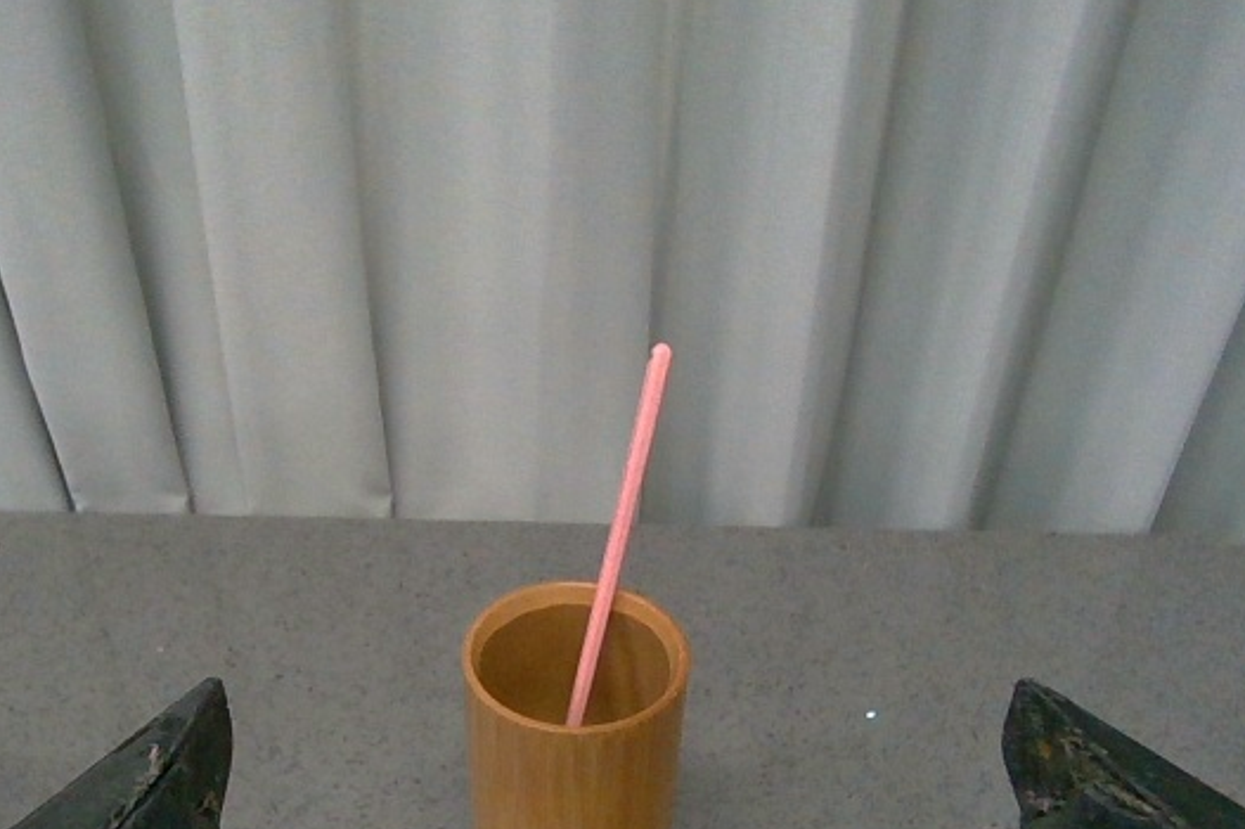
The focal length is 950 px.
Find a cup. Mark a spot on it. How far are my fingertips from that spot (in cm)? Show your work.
Where the fingertips would meet: at (595, 703), depth ≈ 10.0 cm
Cup: at (571, 801), depth ≈ 32.4 cm
Forward = object depth - fingertip depth = 32.4 - 10.0 = 22.4 cm
Right of the fingertips ≈ 0.9 cm
Down from the fingertips ≈ 8.4 cm
Straight-line distance = √(forward² + right² + down²) = √(22.4² + 0.9² + 8.4²) = 23.9 cm
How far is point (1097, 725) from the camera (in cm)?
8.9
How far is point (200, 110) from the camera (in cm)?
49.9
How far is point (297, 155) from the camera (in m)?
0.52
